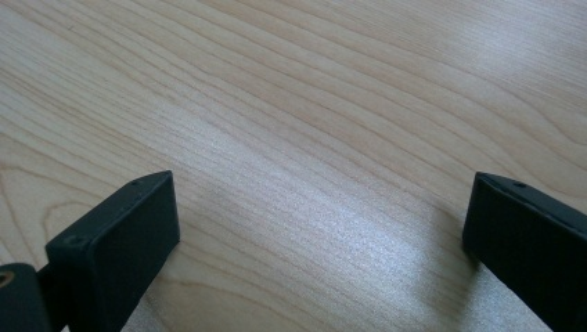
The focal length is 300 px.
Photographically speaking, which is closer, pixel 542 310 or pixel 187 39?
pixel 542 310

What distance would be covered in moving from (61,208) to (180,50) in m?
0.080

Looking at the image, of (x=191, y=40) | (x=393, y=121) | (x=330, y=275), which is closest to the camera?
(x=330, y=275)

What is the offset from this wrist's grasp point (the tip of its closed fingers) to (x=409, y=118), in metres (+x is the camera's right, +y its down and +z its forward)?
(0.037, -0.025, 0.007)

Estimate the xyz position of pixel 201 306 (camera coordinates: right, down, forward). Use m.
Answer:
(-0.027, 0.042, 0.089)

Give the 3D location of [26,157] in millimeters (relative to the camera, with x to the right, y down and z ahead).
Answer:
(-100, -3, 112)

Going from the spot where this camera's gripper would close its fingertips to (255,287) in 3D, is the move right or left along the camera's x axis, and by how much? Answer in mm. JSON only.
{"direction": "left", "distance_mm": 20}

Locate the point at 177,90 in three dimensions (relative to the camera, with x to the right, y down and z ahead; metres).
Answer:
(-0.048, -0.031, 0.126)

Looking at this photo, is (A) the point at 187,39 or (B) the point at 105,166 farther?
(A) the point at 187,39

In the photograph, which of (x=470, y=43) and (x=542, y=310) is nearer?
(x=542, y=310)

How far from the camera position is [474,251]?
91 millimetres

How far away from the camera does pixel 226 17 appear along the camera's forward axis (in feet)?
0.477

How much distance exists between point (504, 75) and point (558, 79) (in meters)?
0.022

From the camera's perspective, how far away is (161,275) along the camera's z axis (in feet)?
0.306

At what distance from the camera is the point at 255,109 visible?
0.121m

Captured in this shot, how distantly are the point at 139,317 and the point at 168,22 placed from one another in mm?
127

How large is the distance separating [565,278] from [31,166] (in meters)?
0.160

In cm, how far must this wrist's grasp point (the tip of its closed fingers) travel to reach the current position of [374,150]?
2.5

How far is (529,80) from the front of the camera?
5.02 inches

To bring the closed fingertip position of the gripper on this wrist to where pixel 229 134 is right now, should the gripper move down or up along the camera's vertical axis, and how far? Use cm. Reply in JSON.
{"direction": "up", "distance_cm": 1.8}

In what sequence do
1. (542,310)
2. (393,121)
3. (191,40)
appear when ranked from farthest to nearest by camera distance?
(191,40) → (393,121) → (542,310)

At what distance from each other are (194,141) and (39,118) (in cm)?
6.5

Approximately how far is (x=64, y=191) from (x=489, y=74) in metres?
0.175

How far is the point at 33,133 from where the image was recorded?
0.383 feet

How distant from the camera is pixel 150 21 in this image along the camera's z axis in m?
0.145

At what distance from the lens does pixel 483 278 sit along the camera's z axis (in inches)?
3.64

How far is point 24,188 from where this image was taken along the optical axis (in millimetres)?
106
